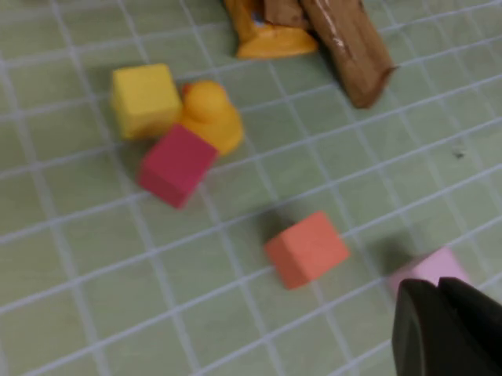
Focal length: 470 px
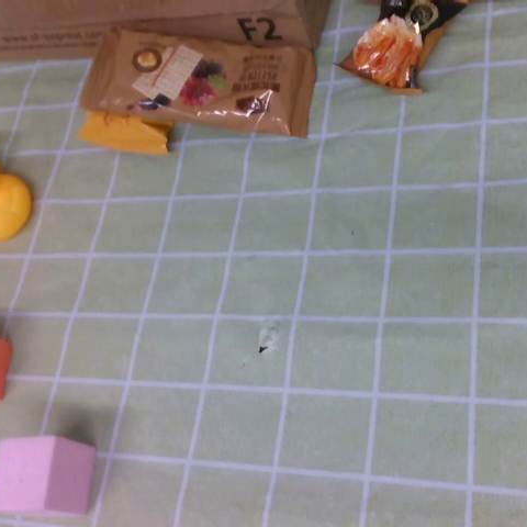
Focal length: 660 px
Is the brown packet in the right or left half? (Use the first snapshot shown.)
Right
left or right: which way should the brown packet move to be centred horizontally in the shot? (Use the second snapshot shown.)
Right
